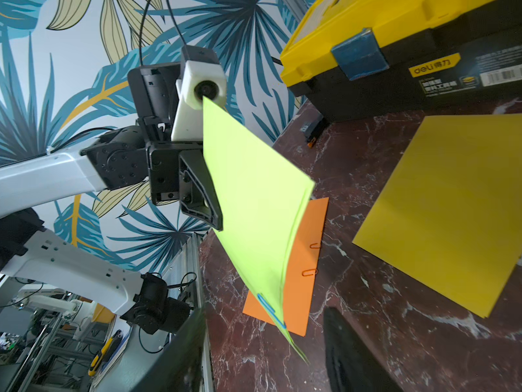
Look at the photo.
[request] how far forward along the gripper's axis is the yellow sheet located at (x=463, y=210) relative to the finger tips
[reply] 5.8in
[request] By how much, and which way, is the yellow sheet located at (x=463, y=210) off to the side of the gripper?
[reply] Right by 8.6in
